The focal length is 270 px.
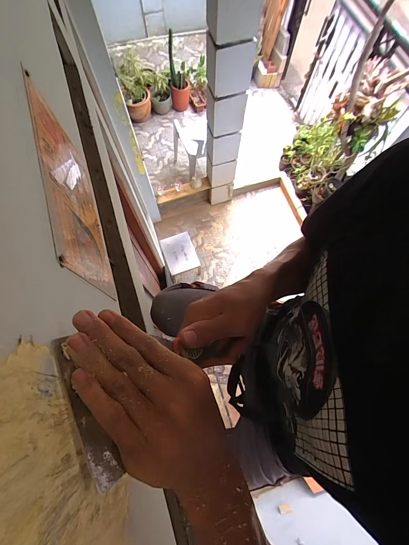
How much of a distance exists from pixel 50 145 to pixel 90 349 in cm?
24.1

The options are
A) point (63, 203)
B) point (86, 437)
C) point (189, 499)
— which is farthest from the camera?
point (63, 203)

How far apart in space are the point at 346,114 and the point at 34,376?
263.1 cm

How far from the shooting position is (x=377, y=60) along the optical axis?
204.9cm

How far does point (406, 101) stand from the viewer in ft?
6.671

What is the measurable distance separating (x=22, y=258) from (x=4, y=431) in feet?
1.845

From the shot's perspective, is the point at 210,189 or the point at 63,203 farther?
the point at 210,189

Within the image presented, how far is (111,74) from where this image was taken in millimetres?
1405

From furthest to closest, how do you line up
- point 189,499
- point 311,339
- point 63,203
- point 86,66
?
point 86,66 → point 311,339 → point 63,203 → point 189,499

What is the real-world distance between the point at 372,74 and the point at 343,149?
559 mm

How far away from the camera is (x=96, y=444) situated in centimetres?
16.9

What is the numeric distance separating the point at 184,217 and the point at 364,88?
1881 mm

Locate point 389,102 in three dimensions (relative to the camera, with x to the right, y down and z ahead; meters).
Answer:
(1.400, -1.285, 2.011)

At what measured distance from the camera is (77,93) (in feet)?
2.242

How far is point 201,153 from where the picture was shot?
2641 millimetres

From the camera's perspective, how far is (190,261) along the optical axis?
8.499 ft

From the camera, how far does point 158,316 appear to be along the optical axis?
664mm

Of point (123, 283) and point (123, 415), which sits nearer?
point (123, 415)

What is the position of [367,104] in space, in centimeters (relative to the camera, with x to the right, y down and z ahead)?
(124.1, -128.1, 202.9)

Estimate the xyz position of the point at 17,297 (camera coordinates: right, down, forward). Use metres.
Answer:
(-0.417, 0.056, 0.595)

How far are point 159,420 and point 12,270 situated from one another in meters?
0.568

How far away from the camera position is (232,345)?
269mm

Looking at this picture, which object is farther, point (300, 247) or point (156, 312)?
point (156, 312)
